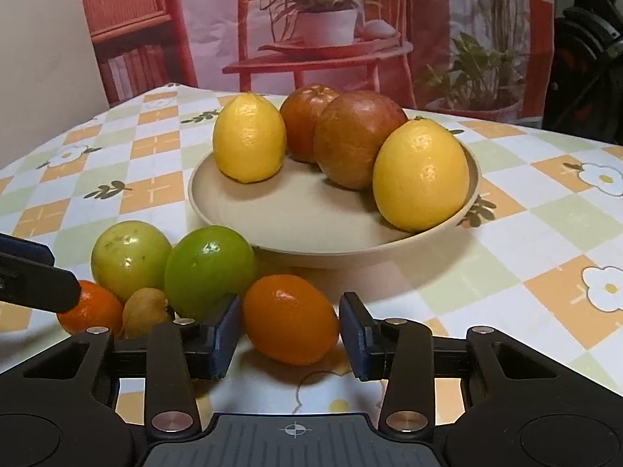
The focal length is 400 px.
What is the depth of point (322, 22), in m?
0.842
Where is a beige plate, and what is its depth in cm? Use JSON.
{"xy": [295, 215], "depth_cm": 26.3}
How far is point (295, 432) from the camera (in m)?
0.054
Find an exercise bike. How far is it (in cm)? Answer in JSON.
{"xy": [591, 102], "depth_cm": 94.2}
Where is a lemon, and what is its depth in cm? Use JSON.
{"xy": [420, 182], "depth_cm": 20.4}
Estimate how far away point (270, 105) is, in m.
0.287
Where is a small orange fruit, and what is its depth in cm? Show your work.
Location: (289, 321)
Edge pixels: (252, 284), (324, 355)
Apparent size = sqrt((324 - 252)^2 + (355 - 284)^2) = 101 px
Real size ≈ 3.8 cm
Depth = focal length * real size / apparent size = 400 * 3.8 / 101 = 15.0 cm
